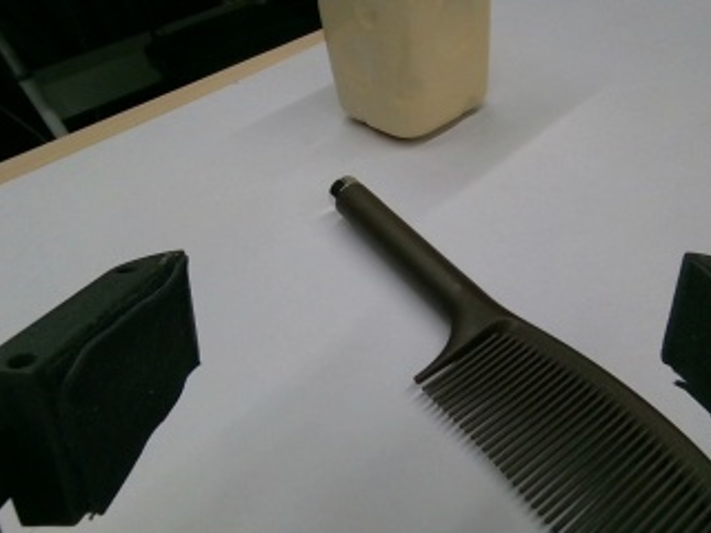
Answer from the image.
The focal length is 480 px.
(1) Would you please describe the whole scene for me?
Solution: A dark comb with a slim handle lies on a white surface, with its teeth towards the bottom of the view. Behind it stands a cream-coloured container whose top is out of view, and dark gripper fingers show at the left and right edges. Beyond the tan edge of the table, the background is very dark.
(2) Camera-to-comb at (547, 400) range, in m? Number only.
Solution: 0.155
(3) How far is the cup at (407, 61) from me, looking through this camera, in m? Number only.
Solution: 0.262
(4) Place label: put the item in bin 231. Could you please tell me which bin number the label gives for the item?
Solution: The label says the item should go in bin 231.
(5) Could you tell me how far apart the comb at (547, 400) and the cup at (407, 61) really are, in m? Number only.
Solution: 0.193
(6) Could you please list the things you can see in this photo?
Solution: I can see a dark comb, the lower part of a cream-coloured container, a white tabletop with a tan edge, and two dark gripper fingers.
